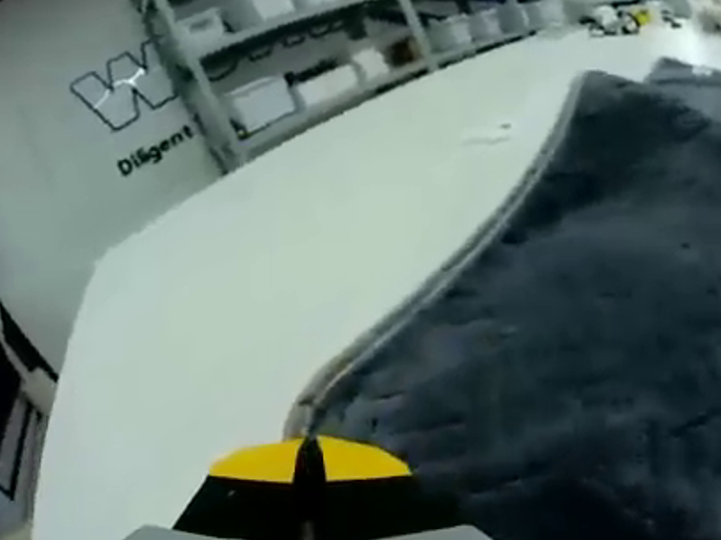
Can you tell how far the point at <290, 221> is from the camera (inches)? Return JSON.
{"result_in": 14.1}
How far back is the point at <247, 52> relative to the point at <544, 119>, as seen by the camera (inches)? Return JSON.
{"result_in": 85.7}
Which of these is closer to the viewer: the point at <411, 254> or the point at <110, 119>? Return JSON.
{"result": "point at <411, 254>"}
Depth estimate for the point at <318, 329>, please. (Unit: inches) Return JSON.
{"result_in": 7.7}
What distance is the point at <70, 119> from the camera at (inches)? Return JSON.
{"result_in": 71.5}
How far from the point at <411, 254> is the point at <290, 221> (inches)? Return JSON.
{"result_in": 6.7}
